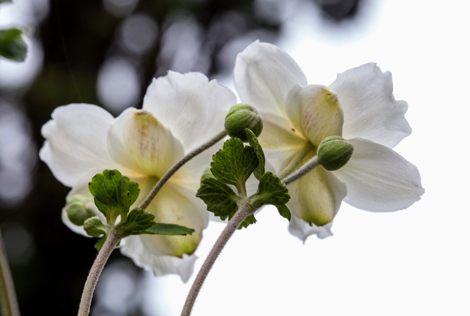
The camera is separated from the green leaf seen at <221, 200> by 26.2 centimeters.
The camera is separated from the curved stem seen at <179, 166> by 26.3 centimeters.
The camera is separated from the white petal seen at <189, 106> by 29.6 centimeters.
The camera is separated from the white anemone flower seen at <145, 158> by 30.8 centimeters.
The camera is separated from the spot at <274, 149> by 29.4 centimeters.
